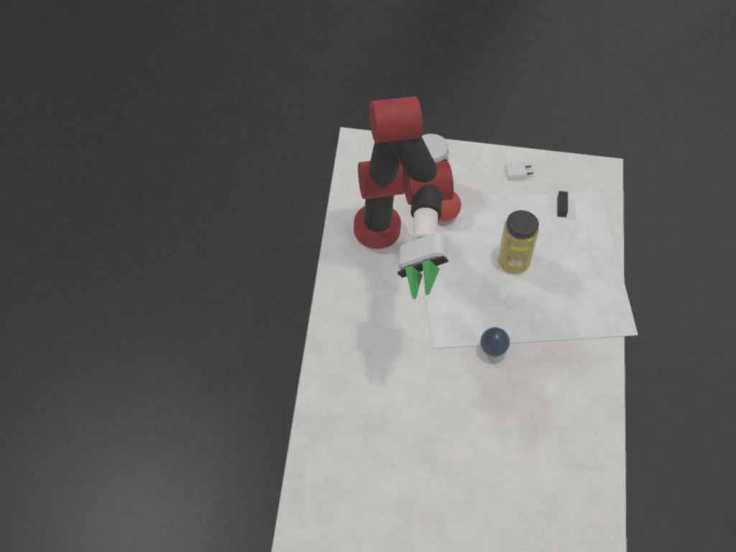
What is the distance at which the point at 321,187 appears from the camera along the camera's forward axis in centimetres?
344.5

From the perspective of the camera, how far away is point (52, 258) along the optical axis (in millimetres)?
3272

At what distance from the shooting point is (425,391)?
235.0cm

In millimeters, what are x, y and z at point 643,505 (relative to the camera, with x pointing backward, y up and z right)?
(-2945, -540, 648)

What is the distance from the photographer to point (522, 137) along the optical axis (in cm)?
357.9

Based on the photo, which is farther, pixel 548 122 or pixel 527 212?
pixel 548 122

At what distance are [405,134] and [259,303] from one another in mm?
1156

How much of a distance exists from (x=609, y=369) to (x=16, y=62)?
2114 mm

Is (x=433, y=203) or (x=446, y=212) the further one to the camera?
(x=446, y=212)

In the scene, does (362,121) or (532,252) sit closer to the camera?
(532,252)

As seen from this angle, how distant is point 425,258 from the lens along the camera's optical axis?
85.55 inches

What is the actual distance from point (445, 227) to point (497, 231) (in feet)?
0.344

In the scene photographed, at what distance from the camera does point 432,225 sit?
2219 millimetres

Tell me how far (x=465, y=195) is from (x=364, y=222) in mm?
240

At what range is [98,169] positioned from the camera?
3.447m

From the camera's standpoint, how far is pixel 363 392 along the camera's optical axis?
234.3cm

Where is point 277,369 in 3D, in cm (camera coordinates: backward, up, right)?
(-311.2, -23.1, -22.4)
